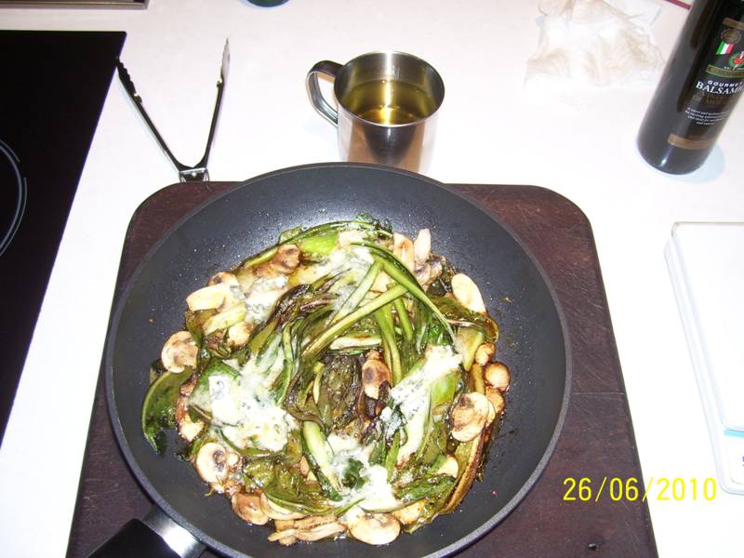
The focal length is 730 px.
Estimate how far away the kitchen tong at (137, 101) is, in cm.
66.0
